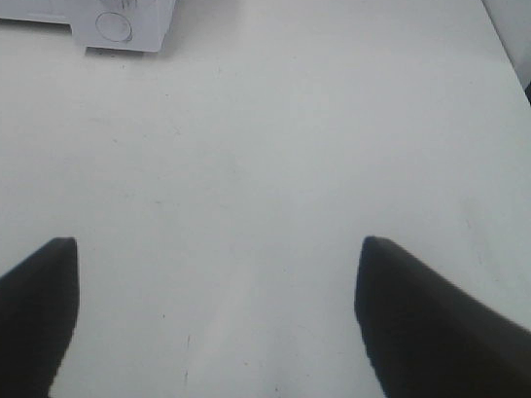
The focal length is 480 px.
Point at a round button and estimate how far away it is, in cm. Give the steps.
Location: (113, 25)
Edge pixels: (96, 27), (130, 27)
Size in pixels = 130 - 96 = 34 px
Real size: about 3.5 cm
Depth = focal length * real size / size in pixels = 480 * 3.5 / 34 = 49.4 cm
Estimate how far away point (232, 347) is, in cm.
34.4
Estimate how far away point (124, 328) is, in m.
0.351
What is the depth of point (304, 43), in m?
0.565
